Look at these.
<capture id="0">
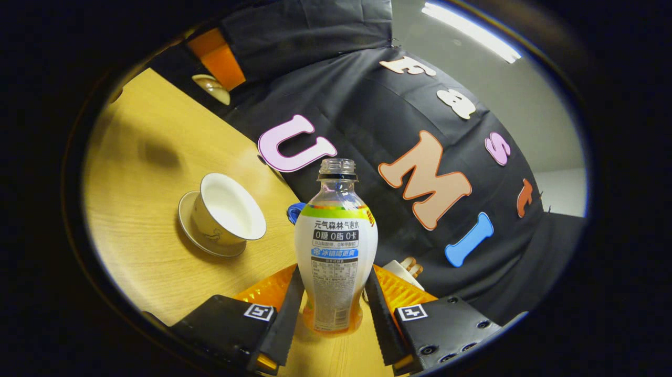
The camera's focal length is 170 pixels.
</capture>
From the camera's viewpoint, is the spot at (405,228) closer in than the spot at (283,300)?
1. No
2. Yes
1
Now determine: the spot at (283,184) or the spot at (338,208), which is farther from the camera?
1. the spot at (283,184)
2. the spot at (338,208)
1
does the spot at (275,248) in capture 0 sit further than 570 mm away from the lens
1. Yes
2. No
2
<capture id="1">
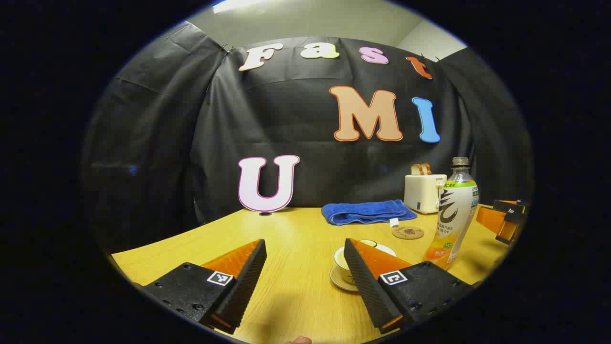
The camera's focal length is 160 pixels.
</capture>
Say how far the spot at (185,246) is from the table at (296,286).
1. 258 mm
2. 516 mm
1
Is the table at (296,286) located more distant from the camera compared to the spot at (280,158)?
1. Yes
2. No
2
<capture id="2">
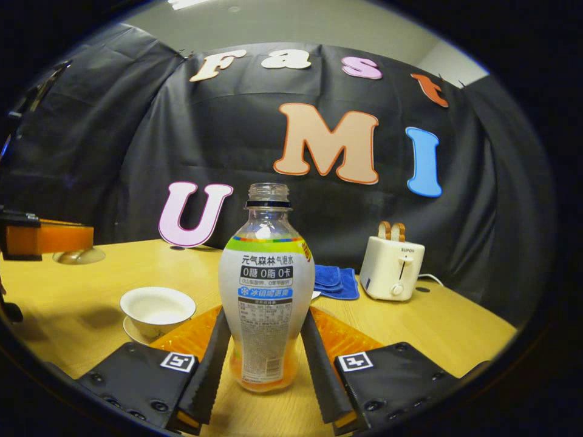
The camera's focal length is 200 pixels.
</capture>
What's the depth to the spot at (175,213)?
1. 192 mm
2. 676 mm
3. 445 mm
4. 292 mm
2
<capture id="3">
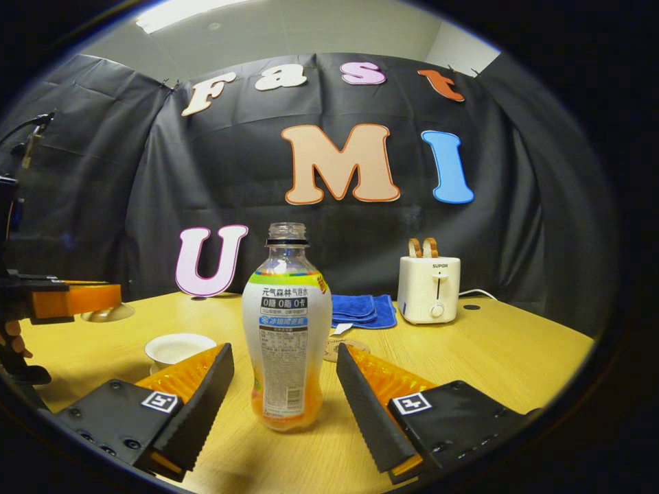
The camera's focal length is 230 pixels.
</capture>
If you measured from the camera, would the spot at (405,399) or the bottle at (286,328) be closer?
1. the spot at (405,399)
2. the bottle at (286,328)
1
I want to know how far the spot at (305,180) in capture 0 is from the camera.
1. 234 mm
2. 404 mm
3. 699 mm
3
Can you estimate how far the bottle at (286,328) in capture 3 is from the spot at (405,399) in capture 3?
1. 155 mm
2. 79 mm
2
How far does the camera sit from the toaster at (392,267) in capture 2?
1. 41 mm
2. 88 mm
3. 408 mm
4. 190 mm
3
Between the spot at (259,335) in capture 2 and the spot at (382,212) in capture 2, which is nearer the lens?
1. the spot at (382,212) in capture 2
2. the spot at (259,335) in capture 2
2
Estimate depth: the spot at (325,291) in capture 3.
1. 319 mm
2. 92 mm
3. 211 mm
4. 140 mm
4
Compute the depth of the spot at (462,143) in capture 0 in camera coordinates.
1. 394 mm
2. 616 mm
2
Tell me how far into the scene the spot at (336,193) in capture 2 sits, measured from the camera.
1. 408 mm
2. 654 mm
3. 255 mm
2
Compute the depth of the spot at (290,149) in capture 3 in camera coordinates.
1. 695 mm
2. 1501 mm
1
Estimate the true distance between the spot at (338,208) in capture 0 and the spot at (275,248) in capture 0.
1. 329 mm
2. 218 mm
2
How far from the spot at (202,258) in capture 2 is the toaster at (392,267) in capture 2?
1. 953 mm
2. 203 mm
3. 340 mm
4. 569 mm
4
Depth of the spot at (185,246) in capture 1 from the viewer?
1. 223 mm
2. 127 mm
1
